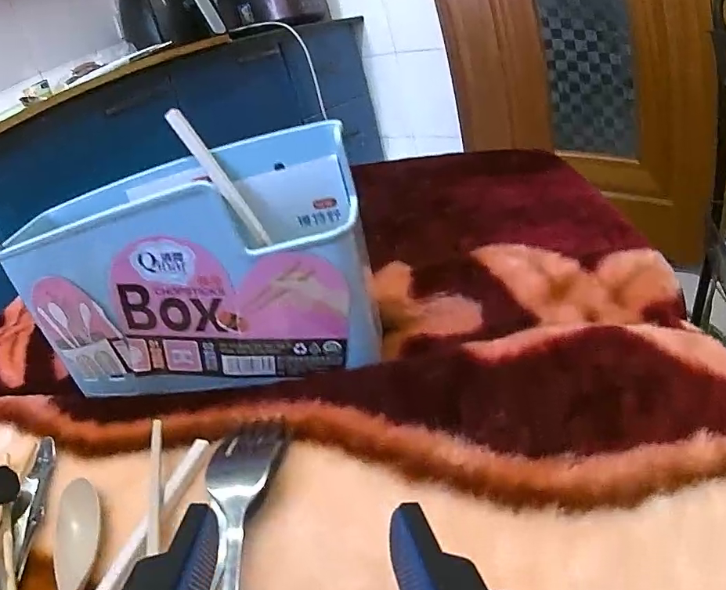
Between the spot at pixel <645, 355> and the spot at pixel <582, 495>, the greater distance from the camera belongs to the spot at pixel <645, 355>.
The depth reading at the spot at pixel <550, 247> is 0.289m.
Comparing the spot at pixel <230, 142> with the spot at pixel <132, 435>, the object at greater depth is the spot at pixel <230, 142>.
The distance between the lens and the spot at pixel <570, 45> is 1.098m.
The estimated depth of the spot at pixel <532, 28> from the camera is 1.113m.
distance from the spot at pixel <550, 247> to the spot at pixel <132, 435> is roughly 0.264m
